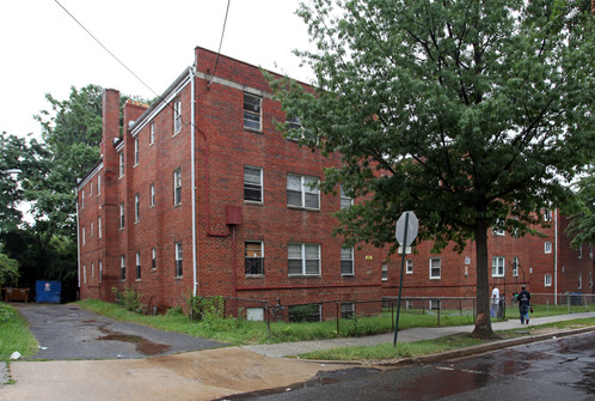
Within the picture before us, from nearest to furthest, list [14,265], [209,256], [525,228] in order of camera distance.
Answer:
[525,228] → [209,256] → [14,265]

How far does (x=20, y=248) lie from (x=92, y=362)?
116 feet

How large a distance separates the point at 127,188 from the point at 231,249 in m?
9.78

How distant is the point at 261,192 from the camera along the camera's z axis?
1896 centimetres

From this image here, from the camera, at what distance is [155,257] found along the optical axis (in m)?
21.1

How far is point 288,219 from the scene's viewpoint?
19.5 meters

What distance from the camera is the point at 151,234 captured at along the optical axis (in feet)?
71.8

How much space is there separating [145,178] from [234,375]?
53.6 ft

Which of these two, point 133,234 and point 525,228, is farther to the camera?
point 133,234

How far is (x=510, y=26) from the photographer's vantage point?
12324 millimetres

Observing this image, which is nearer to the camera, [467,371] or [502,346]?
[467,371]

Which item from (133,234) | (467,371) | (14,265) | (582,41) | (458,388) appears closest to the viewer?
(458,388)

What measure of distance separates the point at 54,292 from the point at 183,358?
32154 millimetres

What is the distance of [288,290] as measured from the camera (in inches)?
752

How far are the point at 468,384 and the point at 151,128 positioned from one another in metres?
18.9

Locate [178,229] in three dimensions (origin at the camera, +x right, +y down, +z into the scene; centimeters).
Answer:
(-469, 114, 1890)

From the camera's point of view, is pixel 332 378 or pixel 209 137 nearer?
pixel 332 378

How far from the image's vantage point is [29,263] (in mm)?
38989

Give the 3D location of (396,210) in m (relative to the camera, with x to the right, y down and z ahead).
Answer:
(2.88, 0.28, 13.63)

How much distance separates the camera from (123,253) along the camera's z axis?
84.1 ft

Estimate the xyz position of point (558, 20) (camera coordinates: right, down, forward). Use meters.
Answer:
(4.62, -3.17, 8.14)

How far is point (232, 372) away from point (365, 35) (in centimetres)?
877

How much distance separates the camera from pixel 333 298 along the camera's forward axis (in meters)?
20.4
